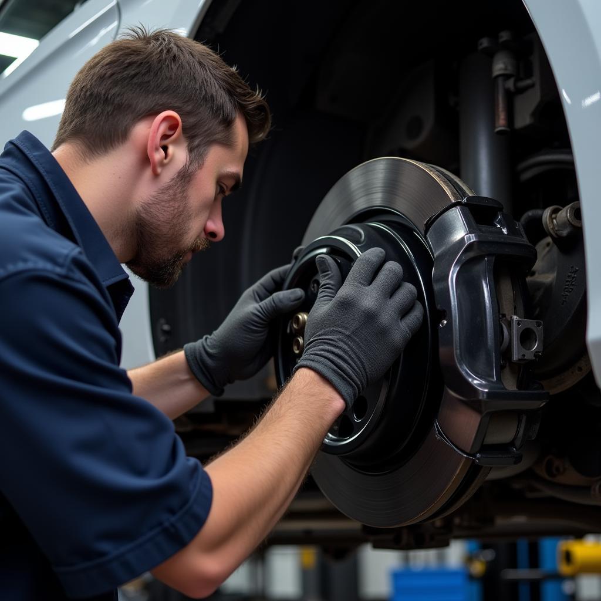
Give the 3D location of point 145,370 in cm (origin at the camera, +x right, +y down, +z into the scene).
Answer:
(-24, 11, 116)

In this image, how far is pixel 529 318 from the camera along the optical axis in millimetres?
826

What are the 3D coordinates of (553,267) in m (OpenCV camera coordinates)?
(0.31, -0.04, 0.91)

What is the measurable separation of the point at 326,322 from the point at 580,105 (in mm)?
348

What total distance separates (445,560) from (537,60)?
5.87 meters

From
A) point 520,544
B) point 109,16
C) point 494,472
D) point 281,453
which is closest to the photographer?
point 281,453

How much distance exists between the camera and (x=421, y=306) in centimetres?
86

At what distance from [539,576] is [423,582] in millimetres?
1963

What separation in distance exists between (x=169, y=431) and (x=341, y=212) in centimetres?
45

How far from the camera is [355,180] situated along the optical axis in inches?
39.2

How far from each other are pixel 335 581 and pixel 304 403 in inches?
213

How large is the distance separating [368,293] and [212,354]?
360 millimetres

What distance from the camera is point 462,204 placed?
2.69ft

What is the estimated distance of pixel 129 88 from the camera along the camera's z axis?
2.99ft

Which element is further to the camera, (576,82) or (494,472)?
(494,472)

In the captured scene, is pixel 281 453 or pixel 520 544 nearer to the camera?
pixel 281 453

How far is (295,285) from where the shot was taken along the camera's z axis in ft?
3.41

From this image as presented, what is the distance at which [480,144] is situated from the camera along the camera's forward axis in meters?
1.04

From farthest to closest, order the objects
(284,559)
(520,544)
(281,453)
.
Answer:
(284,559), (520,544), (281,453)

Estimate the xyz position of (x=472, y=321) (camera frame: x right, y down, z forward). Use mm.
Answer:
(179, 22, 780)

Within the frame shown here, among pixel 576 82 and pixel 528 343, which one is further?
pixel 528 343

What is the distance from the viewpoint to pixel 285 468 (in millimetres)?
738

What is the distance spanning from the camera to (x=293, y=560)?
682 cm
